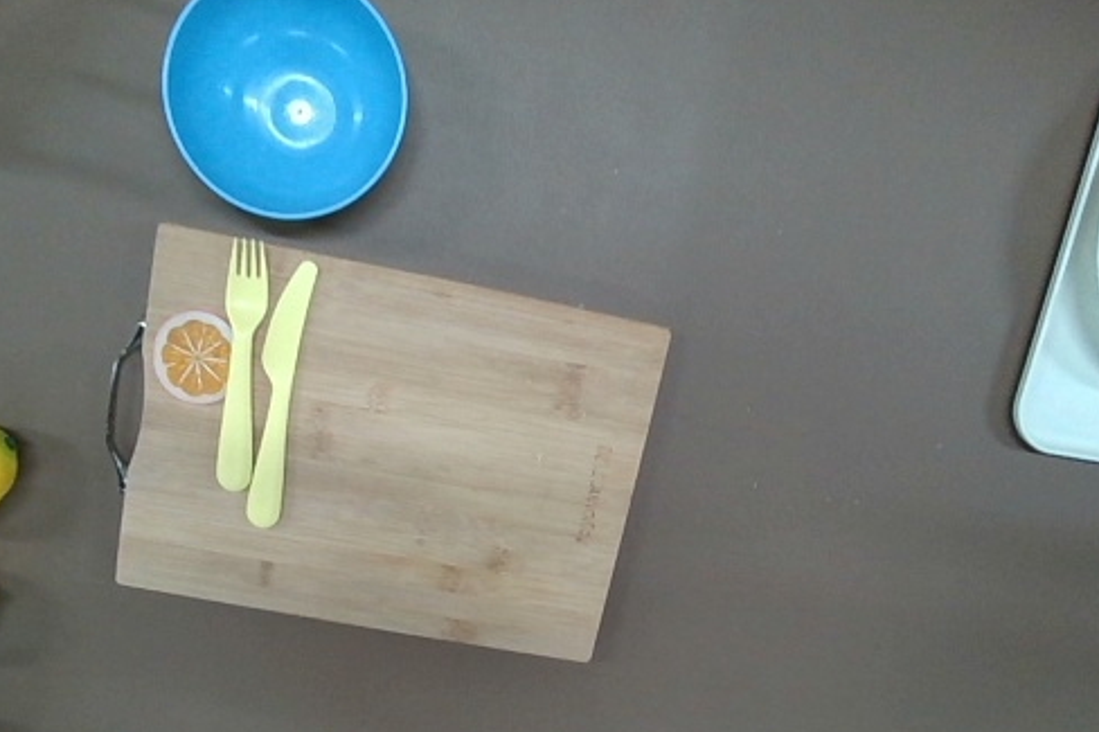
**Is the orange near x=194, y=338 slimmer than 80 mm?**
Yes.

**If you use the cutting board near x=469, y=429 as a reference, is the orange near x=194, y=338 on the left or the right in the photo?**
Left.

